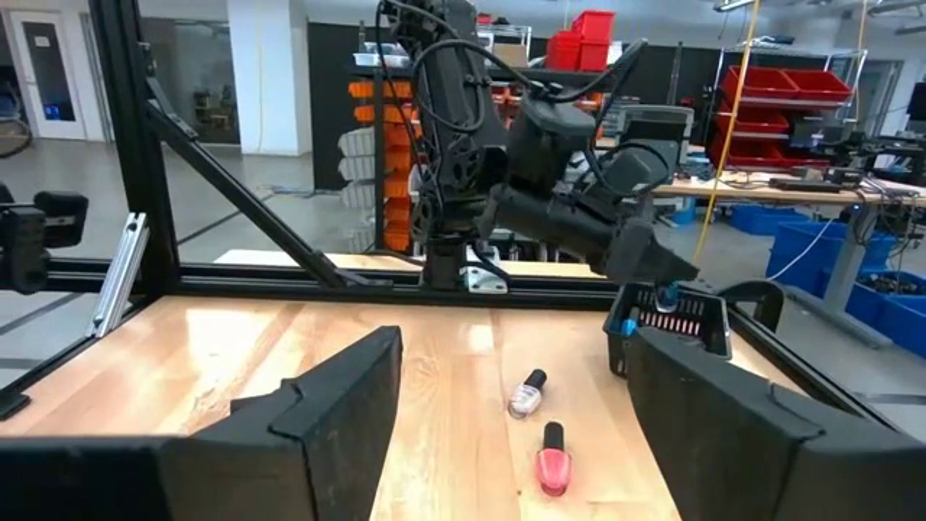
Compared with the jaws, the dark cap at (536, 381) is off to the right.
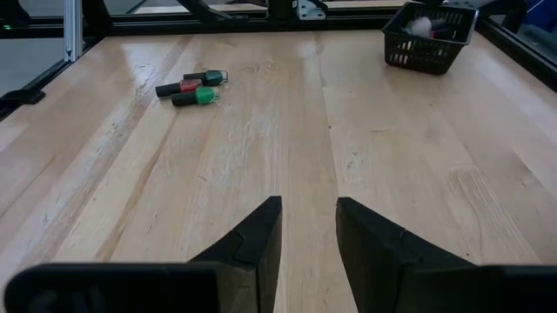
Compared with the jaws, the black basket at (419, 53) is off to the right.
